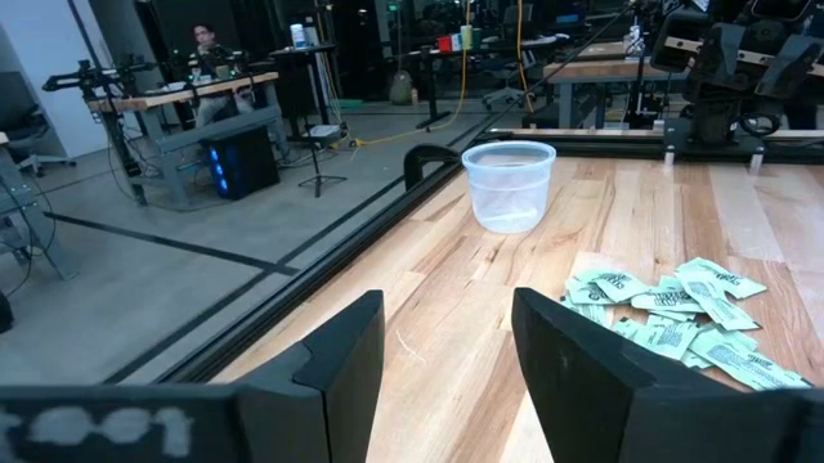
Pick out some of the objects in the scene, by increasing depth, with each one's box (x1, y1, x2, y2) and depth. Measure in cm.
- green white packet: [689, 329, 811, 391]; 26.7 cm
- wooden workbench: [216, 158, 824, 463]; 28.9 cm
- green white packet: [636, 322, 699, 360]; 29.7 cm
- green white packet: [631, 288, 704, 313]; 33.8 cm
- green white packet: [677, 257, 767, 298]; 35.0 cm
- green white packet: [676, 269, 761, 331]; 35.2 cm
- green white packet: [565, 278, 617, 305]; 36.4 cm
- green white packet: [578, 270, 649, 302]; 36.5 cm
- clear plastic container: [462, 141, 556, 234]; 44.4 cm
- wooden workbench: [545, 59, 668, 82]; 150.3 cm
- wooden workbench: [88, 72, 278, 112]; 254.2 cm
- black computer tower: [203, 127, 279, 199]; 321.3 cm
- black office chair: [480, 4, 537, 111]; 358.0 cm
- white bottle: [290, 23, 306, 49]; 367.9 cm

